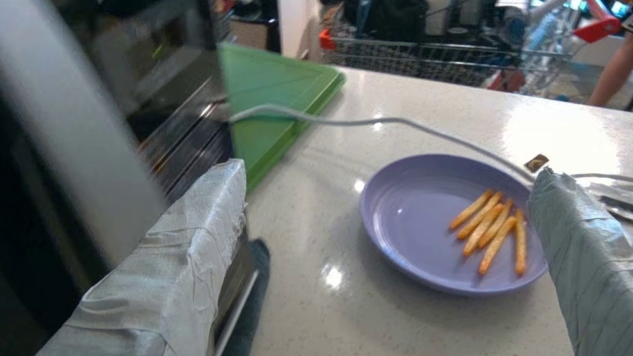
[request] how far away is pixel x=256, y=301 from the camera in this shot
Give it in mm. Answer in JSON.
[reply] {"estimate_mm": 347}
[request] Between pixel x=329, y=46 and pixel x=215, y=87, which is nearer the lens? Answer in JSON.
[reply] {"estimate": "pixel x=215, y=87"}
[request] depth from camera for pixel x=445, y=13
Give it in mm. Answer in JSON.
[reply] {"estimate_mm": 1086}
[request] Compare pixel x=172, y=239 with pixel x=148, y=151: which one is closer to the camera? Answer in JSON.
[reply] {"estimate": "pixel x=172, y=239"}
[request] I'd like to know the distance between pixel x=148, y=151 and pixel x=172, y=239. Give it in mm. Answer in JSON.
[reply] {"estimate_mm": 97}
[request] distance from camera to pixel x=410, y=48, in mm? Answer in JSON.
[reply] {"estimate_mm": 1139}
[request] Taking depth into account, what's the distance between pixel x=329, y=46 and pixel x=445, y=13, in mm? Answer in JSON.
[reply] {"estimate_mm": 329}
